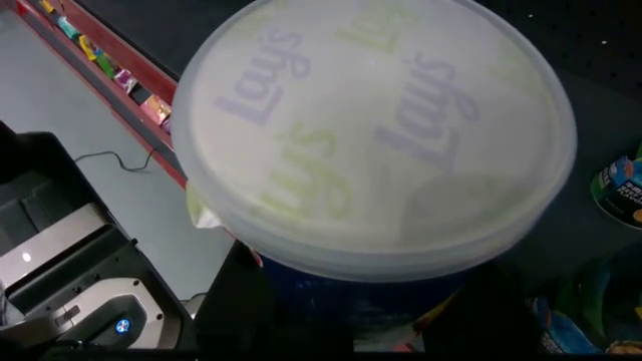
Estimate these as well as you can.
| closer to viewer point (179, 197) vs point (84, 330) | Point (84, 330). |
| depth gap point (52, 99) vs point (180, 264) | 0.40 m. |
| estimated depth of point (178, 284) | 1.21 m. |
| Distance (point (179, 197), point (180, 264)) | 0.28 m. |
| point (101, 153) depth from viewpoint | 1.49 m. |
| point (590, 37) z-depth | 0.34 m. |
